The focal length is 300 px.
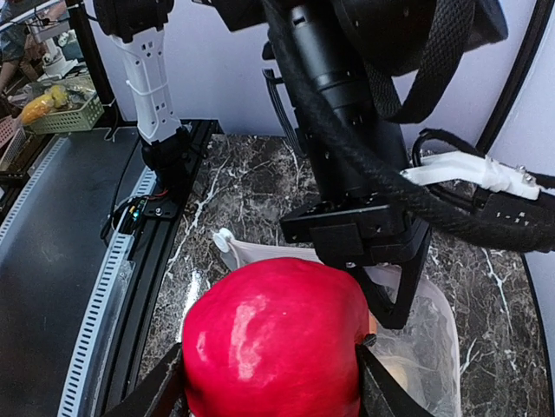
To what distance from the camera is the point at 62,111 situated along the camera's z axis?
2.194 ft

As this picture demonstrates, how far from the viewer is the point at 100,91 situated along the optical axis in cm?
64.7

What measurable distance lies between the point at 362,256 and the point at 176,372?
104 mm

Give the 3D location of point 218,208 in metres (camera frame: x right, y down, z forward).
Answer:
(-0.096, 0.000, 0.558)

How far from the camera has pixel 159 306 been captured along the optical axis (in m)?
0.438

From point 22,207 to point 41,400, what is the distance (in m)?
0.475

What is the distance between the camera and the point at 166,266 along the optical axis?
484 millimetres

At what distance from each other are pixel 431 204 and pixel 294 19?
0.394 ft

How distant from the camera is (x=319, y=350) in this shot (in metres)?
0.073

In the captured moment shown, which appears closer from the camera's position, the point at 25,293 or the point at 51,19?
the point at 25,293

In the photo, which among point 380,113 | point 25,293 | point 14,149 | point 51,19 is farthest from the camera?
point 14,149

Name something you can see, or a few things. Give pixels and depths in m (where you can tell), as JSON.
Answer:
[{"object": "zip-top bag", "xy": [425, 347]}, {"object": "red round fruit", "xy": [273, 339], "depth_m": 0.073}]

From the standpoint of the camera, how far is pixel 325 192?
0.159 m

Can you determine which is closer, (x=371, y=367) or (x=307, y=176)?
(x=371, y=367)

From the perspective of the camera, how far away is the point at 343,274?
99 millimetres

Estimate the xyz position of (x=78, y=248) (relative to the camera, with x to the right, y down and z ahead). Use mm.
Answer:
(-377, 79, 500)

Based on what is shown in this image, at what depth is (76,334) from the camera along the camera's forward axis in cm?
39.5

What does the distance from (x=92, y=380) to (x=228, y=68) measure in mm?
671
